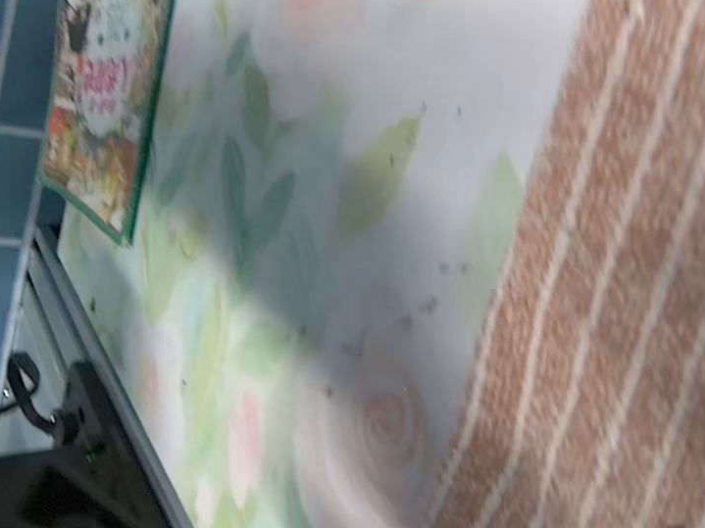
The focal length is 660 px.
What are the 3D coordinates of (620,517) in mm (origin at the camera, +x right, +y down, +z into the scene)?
(59, 52, 142)

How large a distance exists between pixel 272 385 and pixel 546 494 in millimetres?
142

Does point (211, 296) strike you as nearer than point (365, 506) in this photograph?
No

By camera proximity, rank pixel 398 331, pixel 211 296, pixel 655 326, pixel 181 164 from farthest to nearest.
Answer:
1. pixel 181 164
2. pixel 211 296
3. pixel 398 331
4. pixel 655 326

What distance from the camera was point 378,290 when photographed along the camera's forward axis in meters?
0.222

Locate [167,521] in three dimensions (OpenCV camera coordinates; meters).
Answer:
(-0.083, 0.114, 0.367)

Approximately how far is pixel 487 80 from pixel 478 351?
0.071m

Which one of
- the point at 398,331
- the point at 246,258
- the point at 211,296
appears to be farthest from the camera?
the point at 211,296

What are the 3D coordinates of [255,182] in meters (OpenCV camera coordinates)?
(-0.039, -0.034, 0.302)

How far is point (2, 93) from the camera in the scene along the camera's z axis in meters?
0.601

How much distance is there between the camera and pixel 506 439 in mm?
172

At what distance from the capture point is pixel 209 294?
338mm

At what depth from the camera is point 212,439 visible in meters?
0.327

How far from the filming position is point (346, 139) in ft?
0.796

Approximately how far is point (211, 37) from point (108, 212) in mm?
155

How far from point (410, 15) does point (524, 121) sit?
0.066m

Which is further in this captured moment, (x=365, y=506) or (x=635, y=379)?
(x=365, y=506)

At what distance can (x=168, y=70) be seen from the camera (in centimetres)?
40.3

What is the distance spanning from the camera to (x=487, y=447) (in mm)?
178

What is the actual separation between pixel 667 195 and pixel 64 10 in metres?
0.530

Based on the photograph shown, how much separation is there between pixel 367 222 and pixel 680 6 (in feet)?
0.415

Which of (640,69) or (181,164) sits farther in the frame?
(181,164)

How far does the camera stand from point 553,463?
15.8 cm
